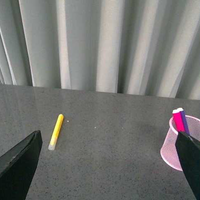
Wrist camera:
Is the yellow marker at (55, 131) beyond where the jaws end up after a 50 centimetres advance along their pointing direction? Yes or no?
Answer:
No
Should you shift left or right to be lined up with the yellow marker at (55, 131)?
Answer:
Left!
